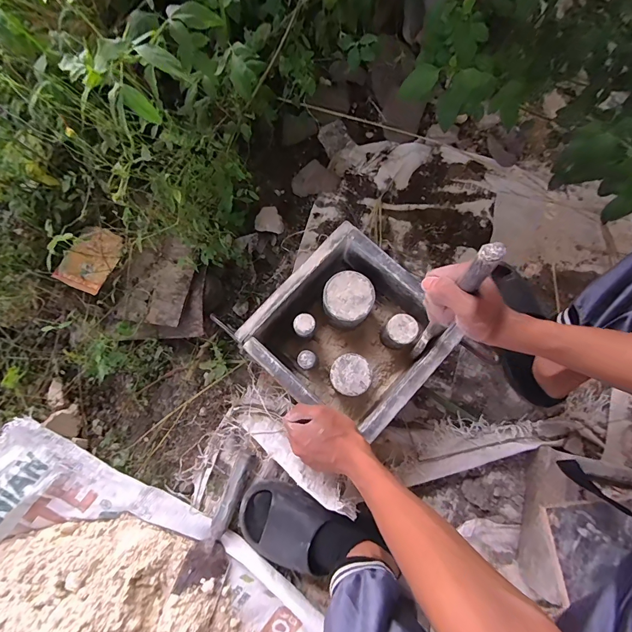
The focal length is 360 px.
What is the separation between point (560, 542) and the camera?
0.441m

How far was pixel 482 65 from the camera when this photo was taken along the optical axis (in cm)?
48.0

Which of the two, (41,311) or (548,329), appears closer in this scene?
(548,329)

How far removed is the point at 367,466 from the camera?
0.397 meters

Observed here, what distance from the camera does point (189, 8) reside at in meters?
0.345

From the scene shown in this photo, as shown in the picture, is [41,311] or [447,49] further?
[41,311]

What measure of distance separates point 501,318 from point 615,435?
459 millimetres

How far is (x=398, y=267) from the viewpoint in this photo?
0.532m

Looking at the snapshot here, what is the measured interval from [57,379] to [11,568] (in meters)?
0.286

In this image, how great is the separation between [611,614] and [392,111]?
76.9 cm

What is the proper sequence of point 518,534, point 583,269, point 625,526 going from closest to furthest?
point 625,526 < point 518,534 < point 583,269

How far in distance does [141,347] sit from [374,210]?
0.492 metres

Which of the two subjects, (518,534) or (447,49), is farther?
(518,534)

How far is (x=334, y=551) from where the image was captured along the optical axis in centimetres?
51.8

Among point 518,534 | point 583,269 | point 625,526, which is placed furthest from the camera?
point 583,269

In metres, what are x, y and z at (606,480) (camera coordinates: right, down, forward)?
(0.411, 0.232, 0.511)

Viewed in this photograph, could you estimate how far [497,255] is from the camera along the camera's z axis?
29.8cm

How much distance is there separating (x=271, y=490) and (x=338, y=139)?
2.073 feet

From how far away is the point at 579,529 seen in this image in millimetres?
444

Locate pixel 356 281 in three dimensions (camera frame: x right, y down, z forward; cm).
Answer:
(5.9, -5.0, 53.2)

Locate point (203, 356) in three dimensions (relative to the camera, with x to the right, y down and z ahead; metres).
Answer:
(-0.195, 0.071, 0.627)

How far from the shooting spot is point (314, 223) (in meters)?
0.677

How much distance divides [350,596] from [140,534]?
1.233ft
